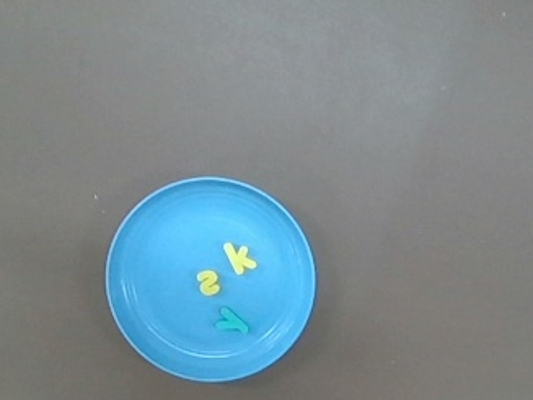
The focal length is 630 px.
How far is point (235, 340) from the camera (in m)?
0.625
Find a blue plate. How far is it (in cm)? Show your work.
Location: (212, 265)
Edge pixels: (106, 280), (315, 280)
Span in the image = 315 − 106 = 209 px
True span ≈ 19.8 cm
Depth = focal length × true span ÷ span in the image = 630 × 19.8 ÷ 209 = 59.7 cm
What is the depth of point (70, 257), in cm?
62.0
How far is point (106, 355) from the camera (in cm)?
63.7
